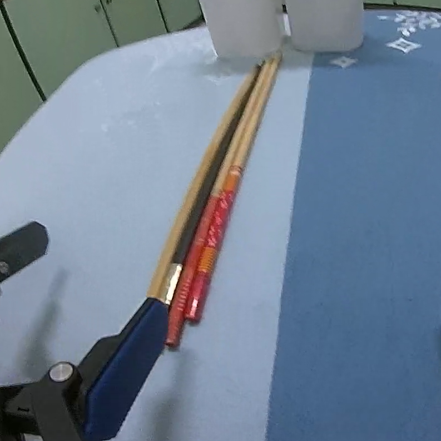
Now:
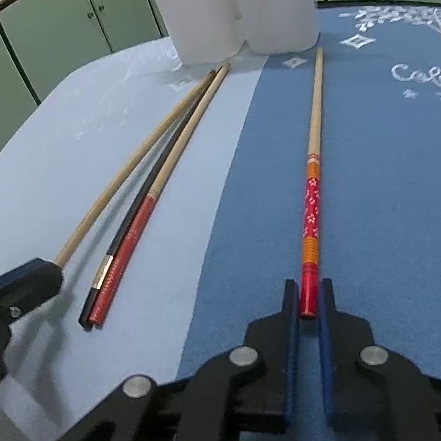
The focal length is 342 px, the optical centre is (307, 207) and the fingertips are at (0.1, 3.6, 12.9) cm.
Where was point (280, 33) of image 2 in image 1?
[329, 31]
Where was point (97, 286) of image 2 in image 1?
[165, 299]
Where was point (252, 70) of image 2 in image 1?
[300, 67]
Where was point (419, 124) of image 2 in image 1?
out of view
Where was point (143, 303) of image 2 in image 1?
[225, 318]
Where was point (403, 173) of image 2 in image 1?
out of view
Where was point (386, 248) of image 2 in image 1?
out of view
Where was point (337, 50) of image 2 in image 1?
[385, 52]
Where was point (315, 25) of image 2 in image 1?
[362, 25]
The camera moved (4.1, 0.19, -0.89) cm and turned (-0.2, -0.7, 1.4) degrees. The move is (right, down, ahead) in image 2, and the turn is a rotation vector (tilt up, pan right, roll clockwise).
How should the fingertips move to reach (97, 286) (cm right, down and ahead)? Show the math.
Match in image 1: (165, 299)
Lens distortion: too large to triangulate
Depth ~ 14.6 cm
Right of the camera ~ -10.6 cm
Down from the camera ~ 4.0 cm
From the fingertips = (right, down, depth) - fingertips = (-10.6, 4.0, 14.6) - (0.1, 3.6, 12.9) = (-10.7, 0.4, 1.7) cm
If I closed now, would that point be between the fingertips? no
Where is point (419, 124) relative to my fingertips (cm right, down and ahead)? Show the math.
Match in image 1: out of view, so can't triangulate
Depth ~ 19.6 cm
Right of the camera ~ 6.8 cm
Down from the camera ~ -5.1 cm
From the fingertips = (right, down, depth) - fingertips = (6.8, -5.1, 19.6) - (0.1, 3.6, 12.9) = (6.7, -8.7, 6.7) cm
If I closed now, would that point be between the fingertips? no
